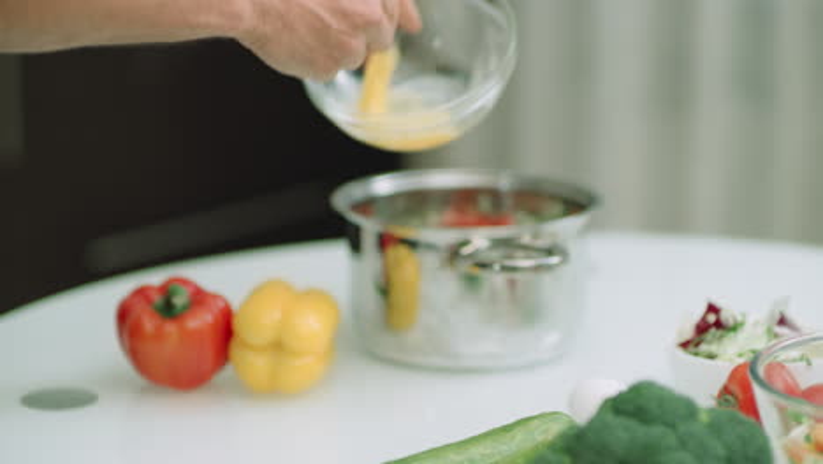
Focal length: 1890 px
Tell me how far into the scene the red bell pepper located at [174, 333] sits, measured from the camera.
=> 146 cm.
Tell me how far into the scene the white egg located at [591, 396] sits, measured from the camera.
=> 126 cm.
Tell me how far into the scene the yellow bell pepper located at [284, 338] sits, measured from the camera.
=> 147 cm.
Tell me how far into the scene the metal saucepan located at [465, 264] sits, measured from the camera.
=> 147 cm.
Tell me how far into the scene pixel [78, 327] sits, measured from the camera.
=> 163 cm.
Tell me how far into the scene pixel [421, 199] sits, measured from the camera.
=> 171 cm.
